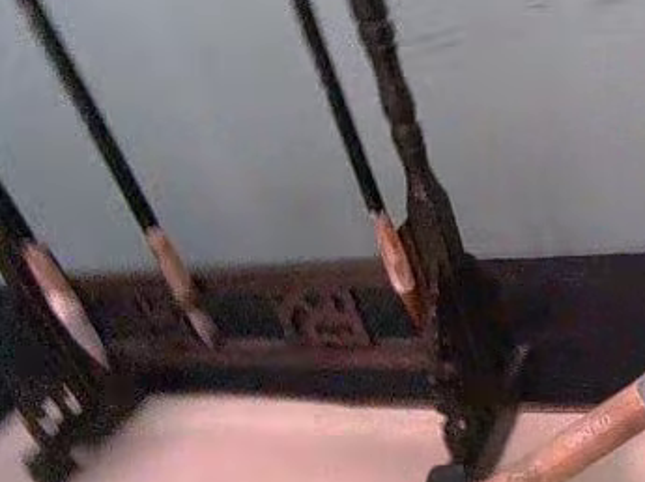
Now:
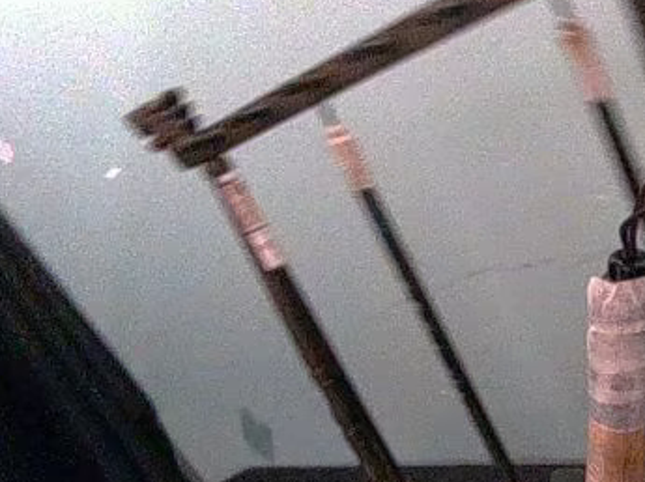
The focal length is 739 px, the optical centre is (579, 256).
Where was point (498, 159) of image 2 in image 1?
out of view
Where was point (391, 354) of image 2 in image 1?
[52, 146]
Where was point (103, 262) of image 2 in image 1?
out of view
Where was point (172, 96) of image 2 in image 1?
out of view
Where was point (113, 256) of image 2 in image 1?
out of view
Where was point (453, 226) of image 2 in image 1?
out of view
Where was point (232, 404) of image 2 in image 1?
out of view
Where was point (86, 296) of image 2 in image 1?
out of view
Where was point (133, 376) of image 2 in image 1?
out of view
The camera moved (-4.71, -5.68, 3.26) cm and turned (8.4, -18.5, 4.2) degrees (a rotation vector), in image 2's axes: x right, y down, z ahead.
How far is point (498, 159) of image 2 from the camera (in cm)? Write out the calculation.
Same point in image 1: out of view, so can't triangulate
Depth by eye ~ 50.2 cm
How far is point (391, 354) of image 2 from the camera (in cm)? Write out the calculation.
Same point in image 1: (52, 146)
Lens distortion: too large to triangulate
Depth by eye ~ 65.5 cm
